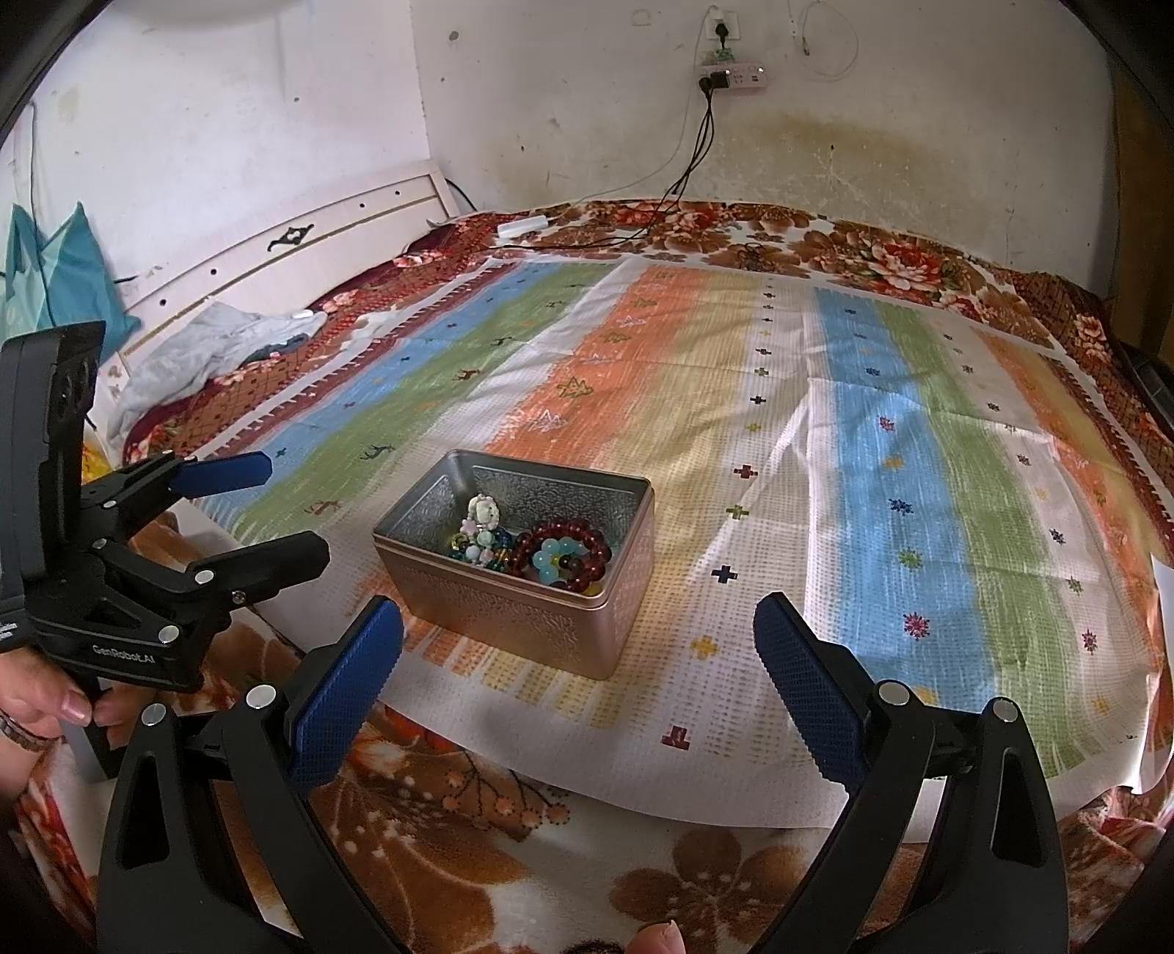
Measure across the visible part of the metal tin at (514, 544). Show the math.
True span ≈ 11.3 cm
Endpoints: (484, 642), (540, 463)
Span in pixels = √((540 - 484)² + (642 - 463)²) = 188 px
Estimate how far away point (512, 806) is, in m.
0.181
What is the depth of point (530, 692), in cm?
22.5
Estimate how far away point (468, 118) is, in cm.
106.2
